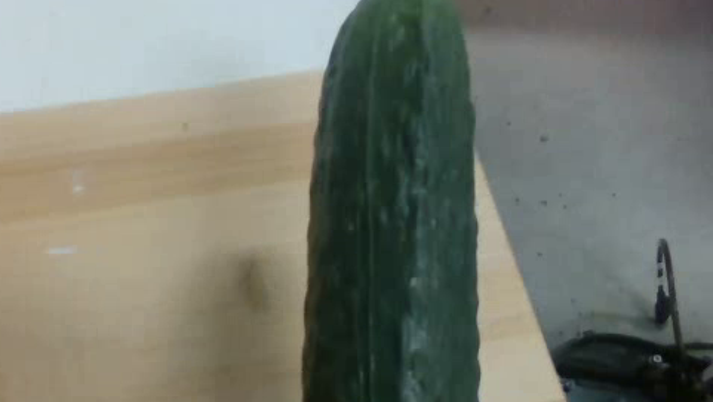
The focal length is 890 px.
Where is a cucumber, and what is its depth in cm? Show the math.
Position in the image: (392, 333)
Edge pixels: (305, 300), (476, 297)
Apparent size = sqrt((476 - 305)**2 + (300 - 297)**2) = 171 px
Real size ~ 3.0 cm
Depth = focal length * real size / apparent size = 890 * 3.0 / 171 = 15.6 cm
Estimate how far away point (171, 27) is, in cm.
34.1
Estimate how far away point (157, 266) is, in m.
0.297
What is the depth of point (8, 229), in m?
0.298
